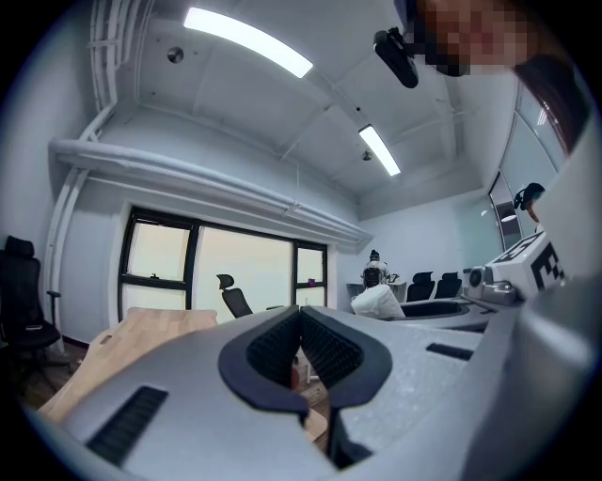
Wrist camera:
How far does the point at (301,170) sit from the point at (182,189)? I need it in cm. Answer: 204 centimeters
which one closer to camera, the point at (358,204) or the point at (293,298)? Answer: the point at (293,298)
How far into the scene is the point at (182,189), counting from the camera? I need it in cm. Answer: 134 centimeters
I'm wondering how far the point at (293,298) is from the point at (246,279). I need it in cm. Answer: 95 centimeters
